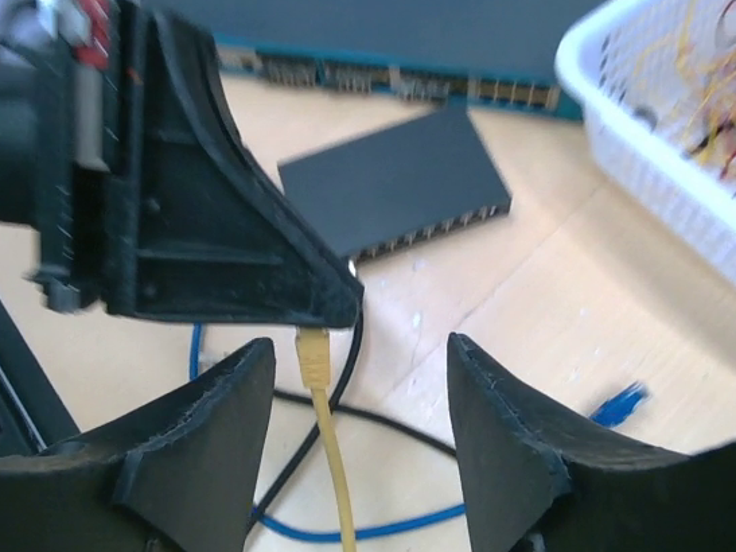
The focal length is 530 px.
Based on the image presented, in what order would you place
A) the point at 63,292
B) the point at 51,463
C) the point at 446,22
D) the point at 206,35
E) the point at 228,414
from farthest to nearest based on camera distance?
the point at 446,22 → the point at 206,35 → the point at 63,292 → the point at 228,414 → the point at 51,463

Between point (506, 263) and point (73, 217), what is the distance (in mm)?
291

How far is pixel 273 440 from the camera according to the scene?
354 millimetres

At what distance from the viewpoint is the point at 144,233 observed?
0.175 metres

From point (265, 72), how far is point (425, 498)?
1.245 feet

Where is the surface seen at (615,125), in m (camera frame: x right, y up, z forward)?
(0.140, 0.085, 0.298)

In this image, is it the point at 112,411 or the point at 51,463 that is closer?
the point at 51,463

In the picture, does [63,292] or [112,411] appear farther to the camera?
[112,411]

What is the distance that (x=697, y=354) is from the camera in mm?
334

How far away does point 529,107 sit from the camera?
42.6 centimetres

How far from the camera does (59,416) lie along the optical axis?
38.6 centimetres

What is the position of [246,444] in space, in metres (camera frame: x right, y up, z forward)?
(-0.027, -0.038, 0.120)

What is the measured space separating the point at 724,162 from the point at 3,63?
0.424m

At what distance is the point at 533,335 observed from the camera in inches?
14.05

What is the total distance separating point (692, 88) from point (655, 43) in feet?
0.191

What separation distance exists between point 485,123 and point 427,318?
0.178 m

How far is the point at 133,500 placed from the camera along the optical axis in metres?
0.066

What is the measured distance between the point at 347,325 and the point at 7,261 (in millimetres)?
393

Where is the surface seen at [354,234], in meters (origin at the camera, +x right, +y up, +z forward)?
(-0.010, 0.029, 0.385)

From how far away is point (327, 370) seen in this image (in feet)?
0.698

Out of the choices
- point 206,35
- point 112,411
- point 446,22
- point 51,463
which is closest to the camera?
point 51,463

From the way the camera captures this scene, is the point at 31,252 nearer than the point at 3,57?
No

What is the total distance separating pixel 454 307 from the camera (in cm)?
37.5
